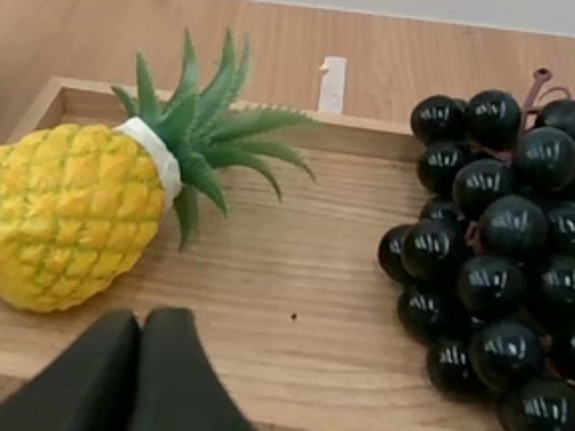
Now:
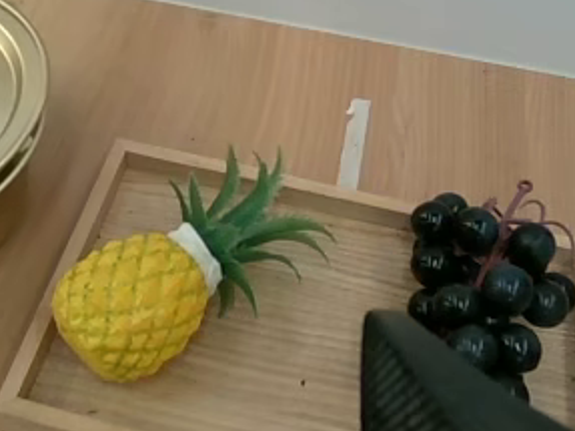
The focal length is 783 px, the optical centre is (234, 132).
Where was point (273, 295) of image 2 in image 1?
[247, 228]
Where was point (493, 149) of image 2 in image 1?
hidden
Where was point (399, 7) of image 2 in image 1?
out of view
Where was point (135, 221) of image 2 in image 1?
hidden
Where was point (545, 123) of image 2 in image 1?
hidden
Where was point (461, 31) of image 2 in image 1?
out of view
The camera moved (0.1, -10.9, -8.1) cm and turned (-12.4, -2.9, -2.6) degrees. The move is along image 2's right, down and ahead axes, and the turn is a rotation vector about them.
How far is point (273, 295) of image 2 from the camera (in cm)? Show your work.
In image 1: (247, 228)
Lens distortion: small
Without the rotation = (247, 228) rotated by (12.4, 2.9, 2.6) degrees = (286, 59)
Disparity in y = 59 - 295 = -236 px
Pixels from centre = 59 - 132 = -73 px
Depth = (focal length * move down - pixels from centre * move ahead) / disparity = (783 * (-10.9) - (-73) * (-8.1)) / (-236) = (-8534.7 - 591.3) / (-236) = -9126 / (-236) = 38.7 cm
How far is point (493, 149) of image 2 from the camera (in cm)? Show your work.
In image 1: hidden, so can't triangulate
Depth by eye ≈ 46.9 cm
